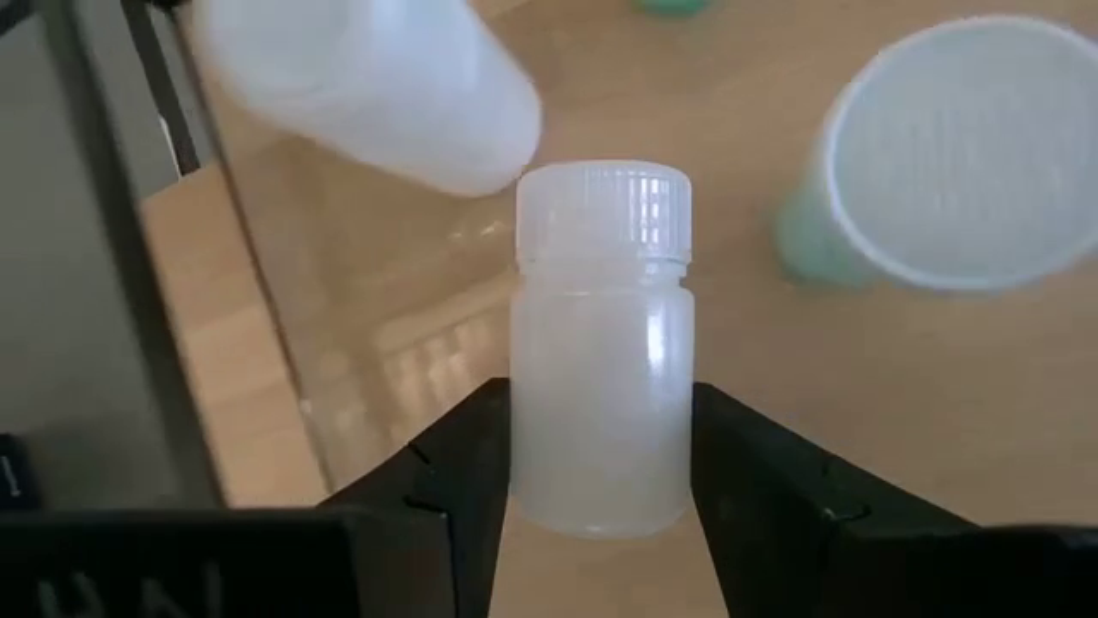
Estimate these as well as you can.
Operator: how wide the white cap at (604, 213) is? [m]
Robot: 0.015
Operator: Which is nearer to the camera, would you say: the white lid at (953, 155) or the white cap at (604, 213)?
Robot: white lid
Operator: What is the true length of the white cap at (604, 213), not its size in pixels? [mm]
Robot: 29
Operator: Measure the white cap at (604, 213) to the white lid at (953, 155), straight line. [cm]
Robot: 4.6
